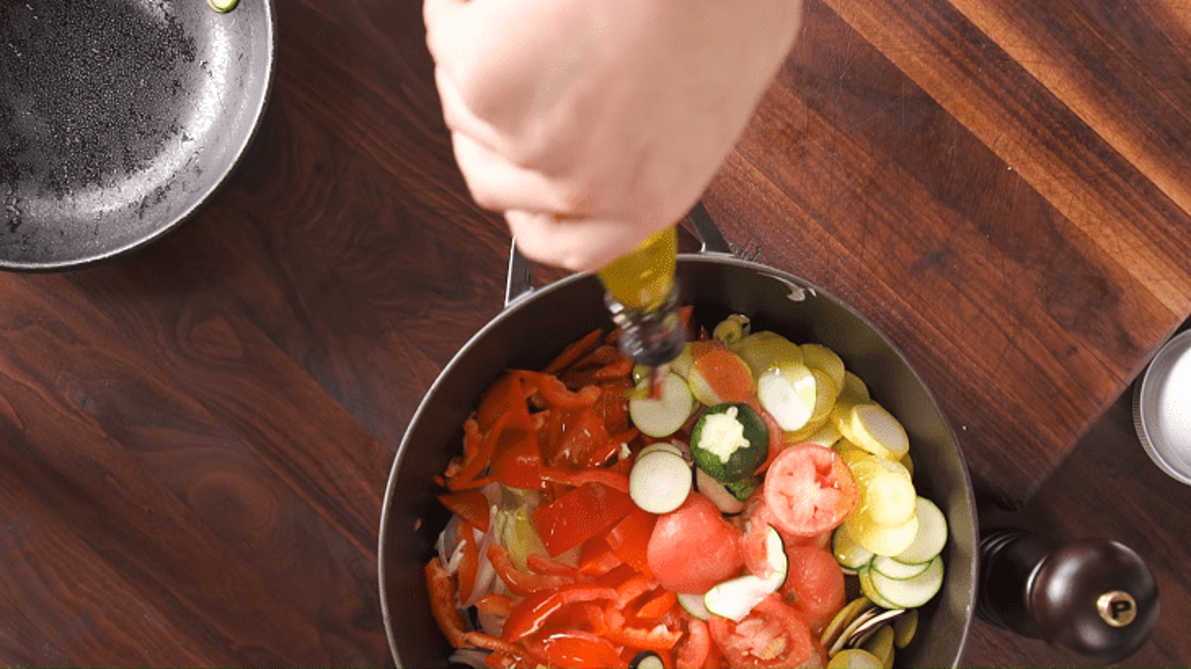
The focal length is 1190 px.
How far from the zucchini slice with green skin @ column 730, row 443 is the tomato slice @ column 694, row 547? About 0.054 m.
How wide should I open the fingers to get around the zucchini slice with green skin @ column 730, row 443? Something like 0.038 m.
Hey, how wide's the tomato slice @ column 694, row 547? Something like 0.046 m.
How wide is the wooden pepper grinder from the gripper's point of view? 0.047 m
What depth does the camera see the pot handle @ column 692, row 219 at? I'd estimate 0.571 m.
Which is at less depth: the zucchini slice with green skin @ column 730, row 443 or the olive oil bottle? the olive oil bottle
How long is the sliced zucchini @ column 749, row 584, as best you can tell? That's around 0.046 m.
